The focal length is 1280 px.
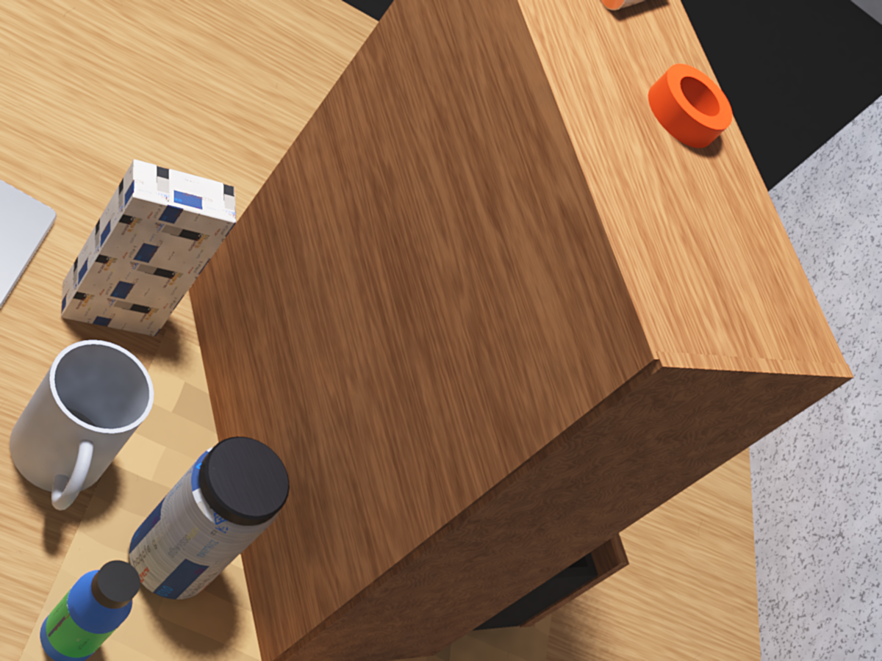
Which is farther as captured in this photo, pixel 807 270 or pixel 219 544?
pixel 807 270

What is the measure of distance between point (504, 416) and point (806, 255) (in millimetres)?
880

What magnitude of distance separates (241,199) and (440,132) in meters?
0.459

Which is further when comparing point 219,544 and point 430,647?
point 430,647

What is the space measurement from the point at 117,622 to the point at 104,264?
0.296 metres

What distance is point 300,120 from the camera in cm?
136.5

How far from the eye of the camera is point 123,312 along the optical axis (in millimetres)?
1081

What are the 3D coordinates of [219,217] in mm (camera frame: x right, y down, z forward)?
(-172, -88, 991)

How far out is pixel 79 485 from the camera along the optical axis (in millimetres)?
917

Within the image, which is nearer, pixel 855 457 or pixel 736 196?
pixel 736 196

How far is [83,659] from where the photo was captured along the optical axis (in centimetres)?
92.4

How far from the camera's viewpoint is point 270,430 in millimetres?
1017

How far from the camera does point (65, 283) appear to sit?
42.72 inches

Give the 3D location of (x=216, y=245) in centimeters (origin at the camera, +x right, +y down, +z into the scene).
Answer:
(-17.9, -6.8, 101.9)

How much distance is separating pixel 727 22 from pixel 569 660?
258.3 centimetres

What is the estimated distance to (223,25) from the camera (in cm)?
138.0

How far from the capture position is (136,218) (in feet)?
3.210
